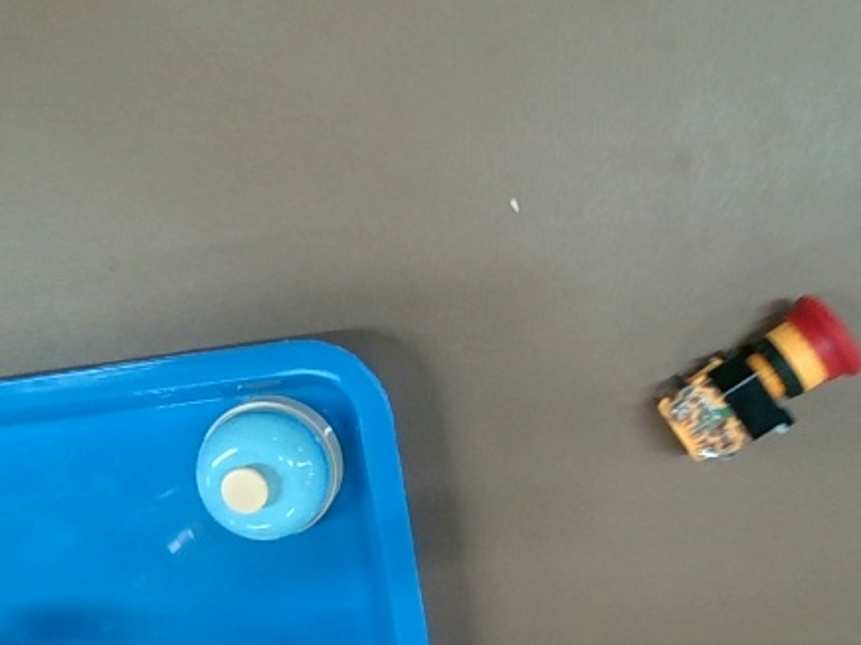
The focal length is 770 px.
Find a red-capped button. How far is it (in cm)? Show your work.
Location: (759, 384)
Edges: (677, 439), (846, 328)
Span in the image = √((846 - 677)² + (439 - 328)²) = 202 px
Physical span ≈ 7.7 cm
Depth = focal length · physical span / span in the image = 770 · 7.7 / 202 = 29.4 cm
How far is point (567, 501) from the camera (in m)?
0.354
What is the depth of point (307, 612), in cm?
37.6
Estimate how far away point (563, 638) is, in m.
0.369
